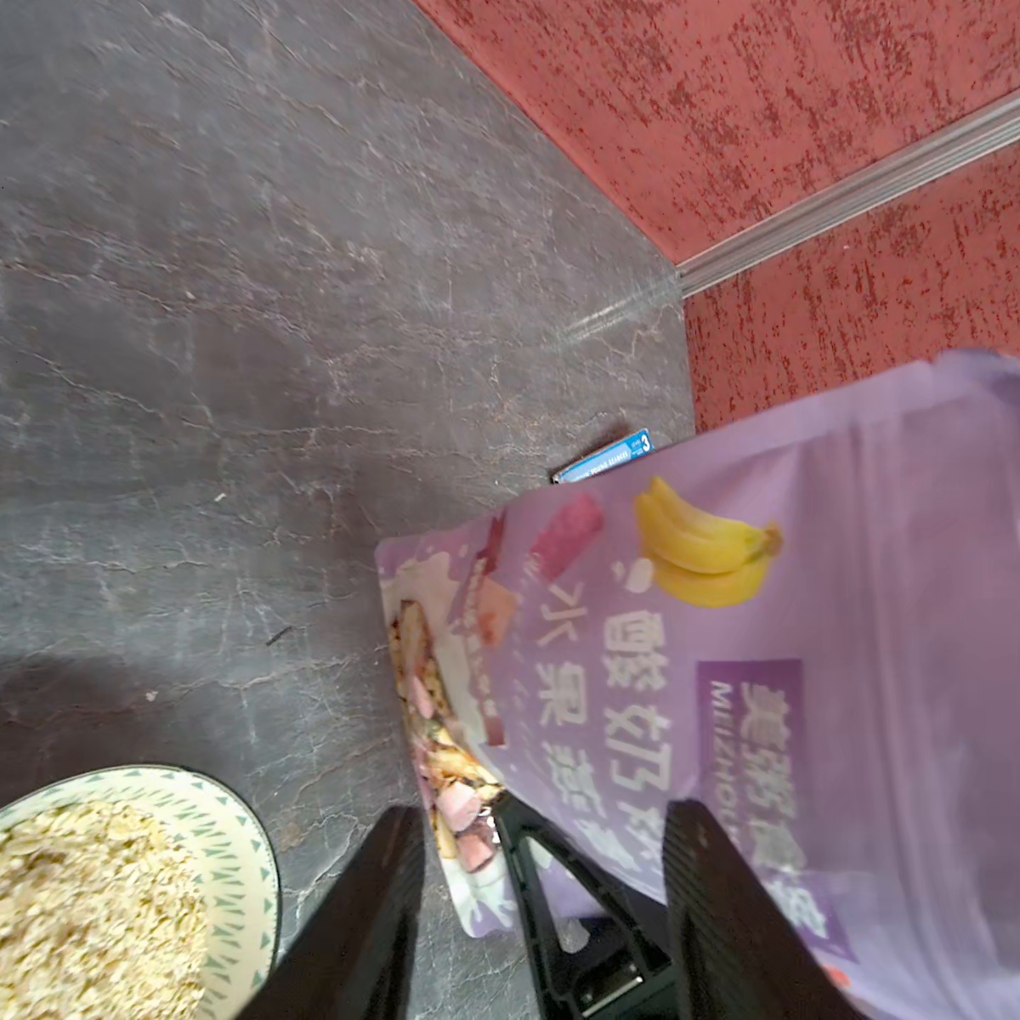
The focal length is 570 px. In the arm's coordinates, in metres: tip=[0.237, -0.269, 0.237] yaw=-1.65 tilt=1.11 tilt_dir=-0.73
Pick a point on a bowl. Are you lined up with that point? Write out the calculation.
Bowl: pixel (202, 813)
Spot straight below the gripper: (162, 770)
Offset right in the picture ≈ 0.019 m
Offset up in the picture ≈ -0.016 m
Picture right, in the arm's axes = (cos(yaw), sin(yaw)) = (cos(-1.65), sin(-1.65)) = (-0.079, -0.997)
Picture up, in the arm's axes = (-sin(yaw), cos(yaw)) = (0.997, -0.079)
Move = offset right * picture right + offset up * picture up = 0.019 * (-0.079, -0.997) + (-0.016) * (0.997, -0.079) = (-0.017, -0.018) m
Target = tip + move = (0.237, -0.269) + (-0.017, -0.018) = (0.220, -0.287) m
Distance to move = sqrt((-0.017)^2 + (-0.018)^2) = 0.025 m
Lined up (within 0.02 m)? 0.025 >= 0.02, so no
